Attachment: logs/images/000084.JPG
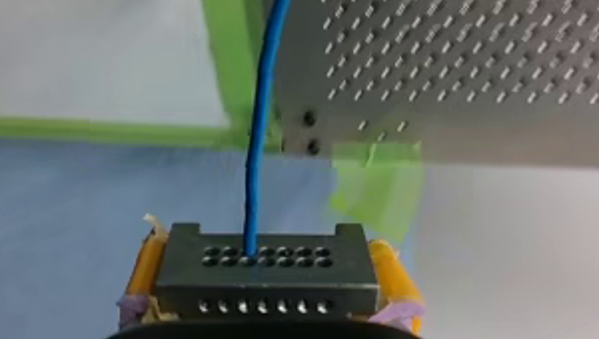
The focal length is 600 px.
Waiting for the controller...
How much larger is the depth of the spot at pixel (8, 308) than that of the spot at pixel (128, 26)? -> ~242 millimeters
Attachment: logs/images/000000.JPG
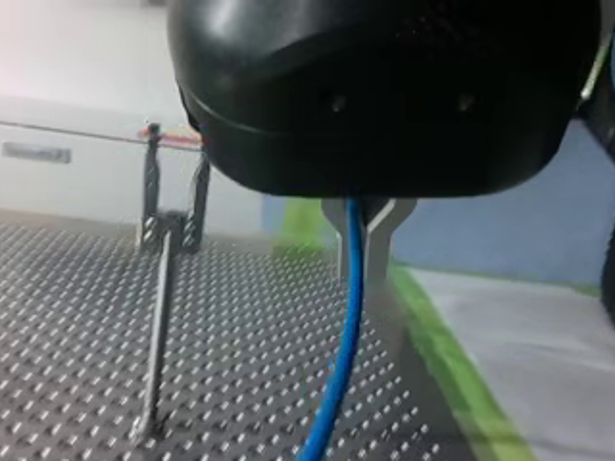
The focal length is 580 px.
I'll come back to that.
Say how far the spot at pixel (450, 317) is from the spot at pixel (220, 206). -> ~533 millimeters
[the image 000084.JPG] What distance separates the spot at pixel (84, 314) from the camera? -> ~686 millimeters
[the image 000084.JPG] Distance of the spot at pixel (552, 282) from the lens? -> ~678 millimeters
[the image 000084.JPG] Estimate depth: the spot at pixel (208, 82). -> ~460 millimeters
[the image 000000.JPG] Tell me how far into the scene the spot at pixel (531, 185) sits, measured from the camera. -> ~1028 millimeters
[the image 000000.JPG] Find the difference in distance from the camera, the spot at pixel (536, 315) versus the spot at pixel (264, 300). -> ~109 millimeters
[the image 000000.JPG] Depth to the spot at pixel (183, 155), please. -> ~1115 millimeters
